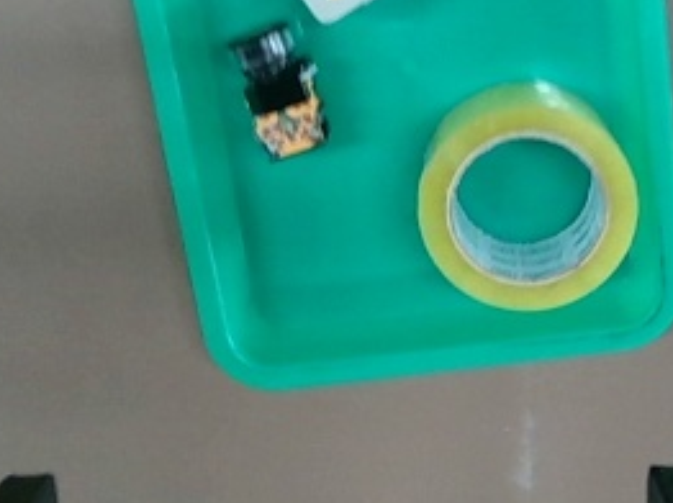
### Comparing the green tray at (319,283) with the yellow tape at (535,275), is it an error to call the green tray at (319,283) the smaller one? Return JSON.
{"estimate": "yes"}

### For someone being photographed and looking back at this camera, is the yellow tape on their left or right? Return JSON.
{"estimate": "left"}

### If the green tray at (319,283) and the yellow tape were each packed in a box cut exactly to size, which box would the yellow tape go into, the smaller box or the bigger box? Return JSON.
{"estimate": "the smaller box"}

